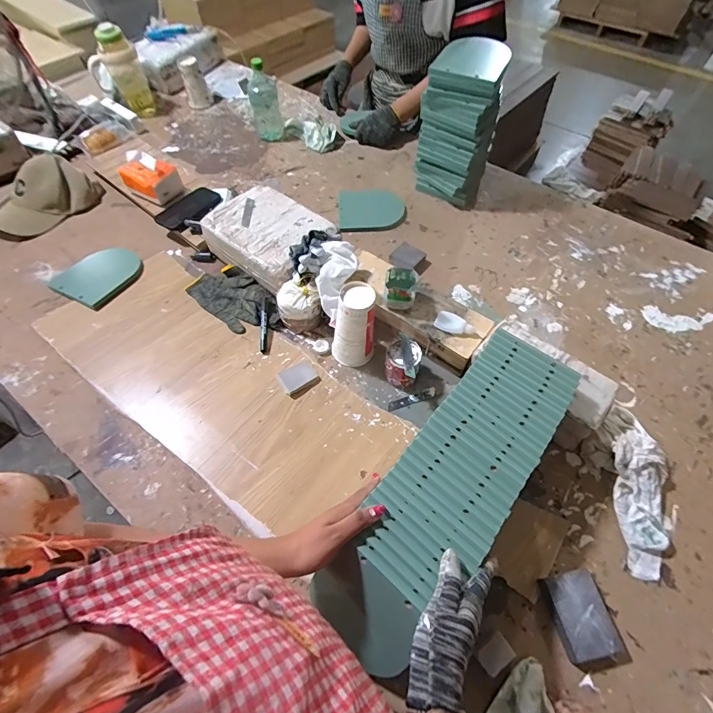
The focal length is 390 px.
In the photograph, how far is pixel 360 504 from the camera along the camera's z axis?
0.47m

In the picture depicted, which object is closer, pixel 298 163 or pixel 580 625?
pixel 580 625

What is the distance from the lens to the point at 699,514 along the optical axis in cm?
63.0

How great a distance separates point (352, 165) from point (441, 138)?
1.010 feet

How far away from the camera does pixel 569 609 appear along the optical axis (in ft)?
1.75

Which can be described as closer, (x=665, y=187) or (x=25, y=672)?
(x=25, y=672)

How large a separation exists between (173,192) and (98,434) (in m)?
0.69

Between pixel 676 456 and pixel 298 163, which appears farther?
pixel 298 163

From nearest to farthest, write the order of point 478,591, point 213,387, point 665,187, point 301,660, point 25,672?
1. point 25,672
2. point 301,660
3. point 478,591
4. point 213,387
5. point 665,187

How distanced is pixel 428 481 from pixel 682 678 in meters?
0.44

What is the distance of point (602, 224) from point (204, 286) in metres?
1.02

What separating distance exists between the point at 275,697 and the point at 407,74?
4.814 feet

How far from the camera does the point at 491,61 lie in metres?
0.82

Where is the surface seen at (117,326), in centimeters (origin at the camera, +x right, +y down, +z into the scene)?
(-51.6, -6.4, 83.3)

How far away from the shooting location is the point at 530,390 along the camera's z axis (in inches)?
23.14

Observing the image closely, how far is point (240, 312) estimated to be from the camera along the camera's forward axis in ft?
2.81

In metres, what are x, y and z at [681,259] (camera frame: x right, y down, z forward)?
(0.800, -0.239, 0.951)

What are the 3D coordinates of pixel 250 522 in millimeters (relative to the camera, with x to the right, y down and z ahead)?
(-165, 257, 599)

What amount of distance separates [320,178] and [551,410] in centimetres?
92.6

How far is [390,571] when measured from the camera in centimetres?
43.8

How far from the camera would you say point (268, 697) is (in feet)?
0.62

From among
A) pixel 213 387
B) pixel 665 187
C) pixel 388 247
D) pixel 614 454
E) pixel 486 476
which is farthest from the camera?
pixel 665 187

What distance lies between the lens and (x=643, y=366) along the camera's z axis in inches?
31.23
